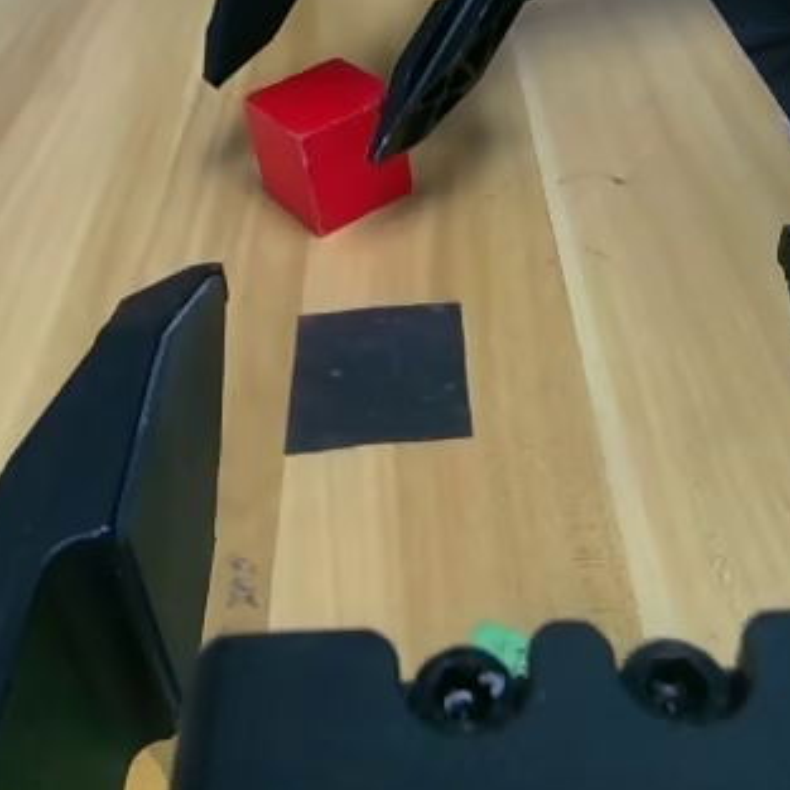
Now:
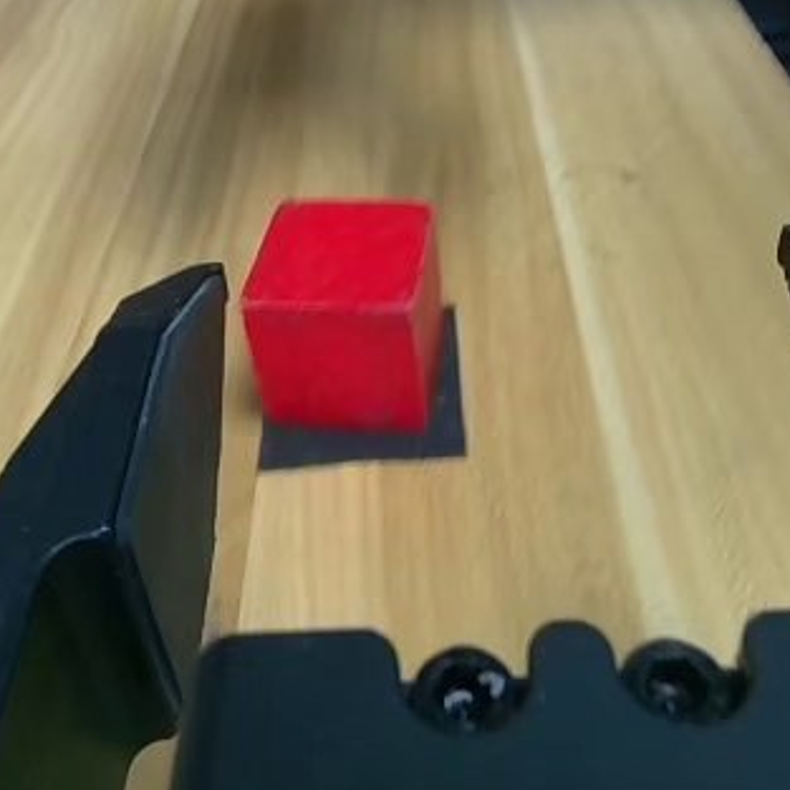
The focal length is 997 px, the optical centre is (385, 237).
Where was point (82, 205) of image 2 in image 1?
[115, 221]
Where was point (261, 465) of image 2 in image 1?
[288, 446]
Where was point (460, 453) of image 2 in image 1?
[466, 433]
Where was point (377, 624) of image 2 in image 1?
[394, 583]
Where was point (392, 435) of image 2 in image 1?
[405, 420]
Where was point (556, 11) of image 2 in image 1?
[552, 29]
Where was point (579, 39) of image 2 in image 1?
[573, 55]
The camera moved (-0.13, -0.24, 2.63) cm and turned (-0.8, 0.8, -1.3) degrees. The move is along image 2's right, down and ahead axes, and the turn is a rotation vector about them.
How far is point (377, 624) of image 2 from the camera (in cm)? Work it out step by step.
Match in image 1: (394, 583)
Lens distortion: small
Without the rotation = (394, 583) rotated by (0.8, -0.8, 1.3) degrees = (372, 567)
Disparity in y = 567 - 624 = -57 px
Pixels from centre = 567 - 237 = 330 px
Depth = (focal length · move down - pixels from centre · move ahead) / disparity = (997 · (-0.24) - 330 · 2.63) / (-57) = (-239.28 - 867.9) / (-57) = -1107.18 / (-57) = 19.4 cm
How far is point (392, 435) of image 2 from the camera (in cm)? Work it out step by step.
Match in image 1: (405, 420)
Lens distortion: small
Without the rotation = (405, 420) rotated by (0.8, -0.8, 1.3) degrees = (387, 406)
Disparity in y = 406 - 435 = -29 px
Pixels from centre = 406 - 237 = 169 px
Depth = (focal length · move down - pixels from centre · move ahead) / disparity = (997 · (-0.24) - 169 · 2.63) / (-29) = (-239.28 - 444.47) / (-29) = -683.75 / (-29) = 23.6 cm
